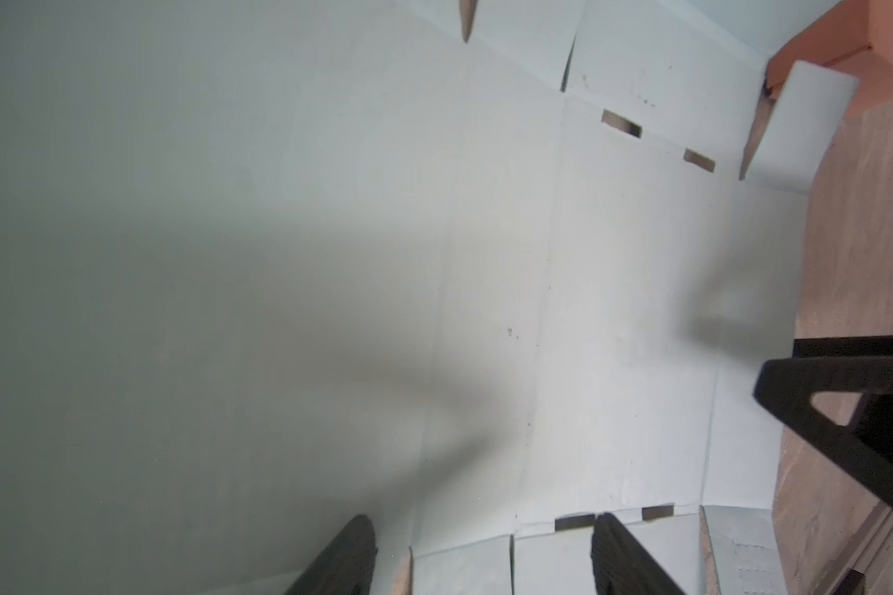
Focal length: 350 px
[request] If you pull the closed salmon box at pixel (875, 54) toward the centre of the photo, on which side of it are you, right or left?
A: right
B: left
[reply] B
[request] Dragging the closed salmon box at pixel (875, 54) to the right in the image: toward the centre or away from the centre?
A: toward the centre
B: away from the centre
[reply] B
